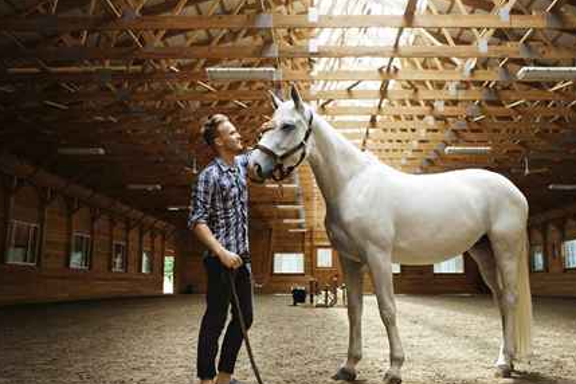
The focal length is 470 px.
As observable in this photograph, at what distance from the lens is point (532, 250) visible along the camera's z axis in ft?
88.2

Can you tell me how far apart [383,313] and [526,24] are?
6.09 m

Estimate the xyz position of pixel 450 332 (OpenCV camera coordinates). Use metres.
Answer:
(2.53, 2.18, 7.34)

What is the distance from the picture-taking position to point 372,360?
15.1 feet

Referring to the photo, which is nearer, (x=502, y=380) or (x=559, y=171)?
(x=502, y=380)

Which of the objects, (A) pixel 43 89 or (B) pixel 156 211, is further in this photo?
(B) pixel 156 211

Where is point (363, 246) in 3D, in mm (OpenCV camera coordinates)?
(556, 398, 3482)

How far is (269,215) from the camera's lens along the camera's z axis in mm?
28650

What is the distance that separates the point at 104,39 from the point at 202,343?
8.33m

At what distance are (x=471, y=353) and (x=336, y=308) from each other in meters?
10.2

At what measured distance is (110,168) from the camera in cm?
1740

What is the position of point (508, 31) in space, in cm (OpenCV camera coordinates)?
(499, -363, 1040)

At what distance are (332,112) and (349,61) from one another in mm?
3633

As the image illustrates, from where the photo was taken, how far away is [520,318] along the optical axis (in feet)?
12.9

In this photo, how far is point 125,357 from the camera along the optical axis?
5045mm

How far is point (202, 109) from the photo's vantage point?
38.1 feet

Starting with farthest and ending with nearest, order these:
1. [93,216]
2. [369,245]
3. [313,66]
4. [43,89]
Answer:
1. [93,216]
2. [313,66]
3. [43,89]
4. [369,245]

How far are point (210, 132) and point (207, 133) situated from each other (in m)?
0.03

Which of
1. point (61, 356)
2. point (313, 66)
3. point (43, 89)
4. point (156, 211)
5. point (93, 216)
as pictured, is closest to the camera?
point (61, 356)

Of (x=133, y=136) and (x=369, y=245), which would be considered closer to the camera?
(x=369, y=245)

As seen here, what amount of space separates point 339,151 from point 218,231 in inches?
48.2

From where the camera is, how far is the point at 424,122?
14.0m

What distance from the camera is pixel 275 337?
273 inches
